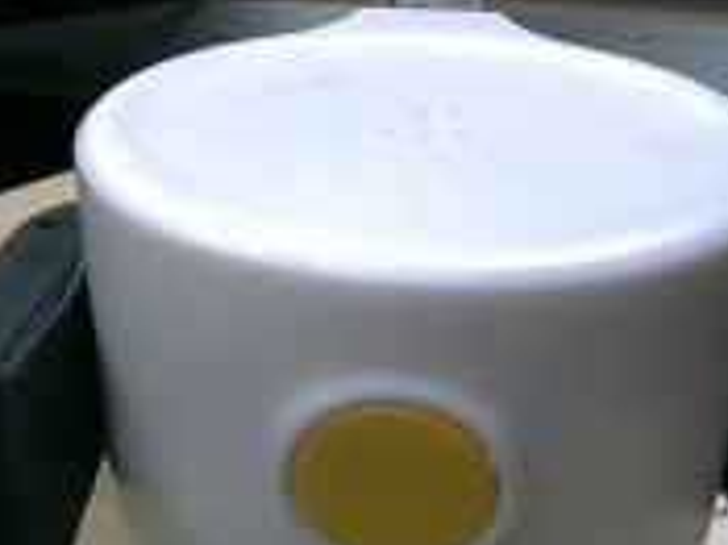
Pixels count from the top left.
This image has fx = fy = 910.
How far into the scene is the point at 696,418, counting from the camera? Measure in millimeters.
71mm
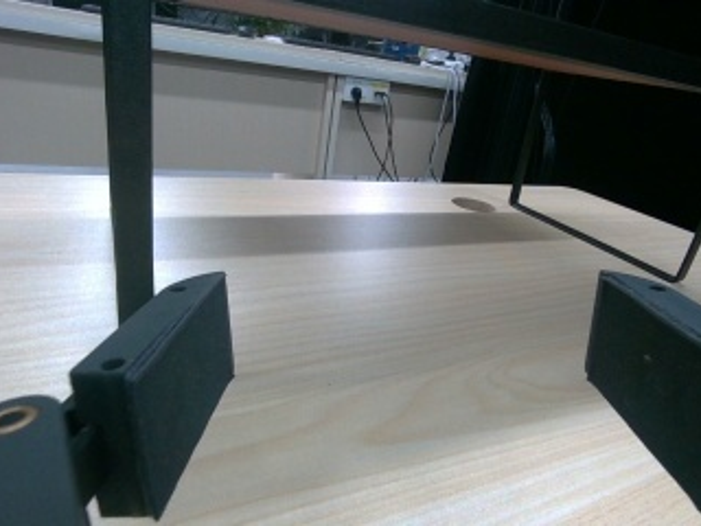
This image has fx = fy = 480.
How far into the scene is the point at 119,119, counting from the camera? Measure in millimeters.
156mm
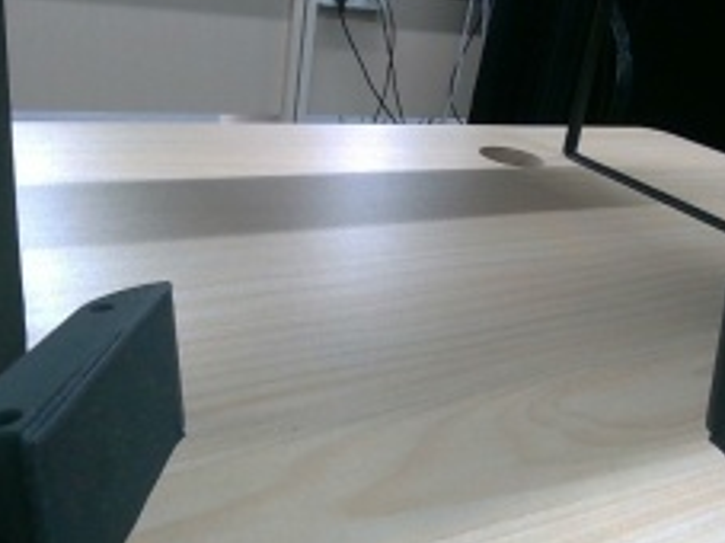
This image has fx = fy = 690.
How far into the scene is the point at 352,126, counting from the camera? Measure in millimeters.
548mm
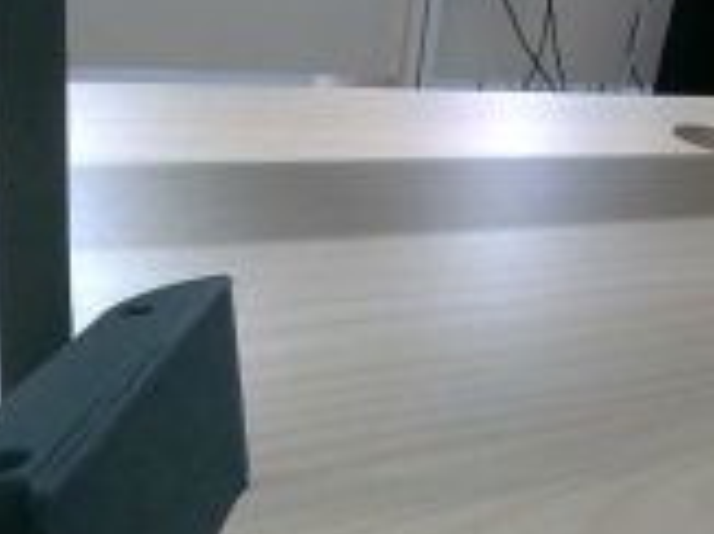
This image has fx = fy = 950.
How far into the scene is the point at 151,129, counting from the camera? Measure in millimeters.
432mm
